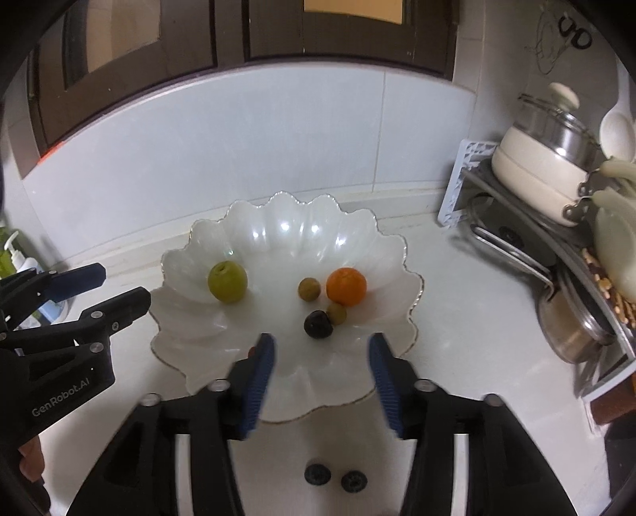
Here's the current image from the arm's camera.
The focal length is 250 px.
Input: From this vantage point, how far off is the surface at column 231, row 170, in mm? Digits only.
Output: 292
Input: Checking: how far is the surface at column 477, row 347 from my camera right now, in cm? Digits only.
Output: 25
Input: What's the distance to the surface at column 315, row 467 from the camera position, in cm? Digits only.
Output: 16
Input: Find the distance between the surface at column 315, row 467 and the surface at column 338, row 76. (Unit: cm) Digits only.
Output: 42
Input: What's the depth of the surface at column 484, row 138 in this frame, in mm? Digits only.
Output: 338
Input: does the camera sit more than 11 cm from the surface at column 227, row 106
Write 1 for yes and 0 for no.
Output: 1
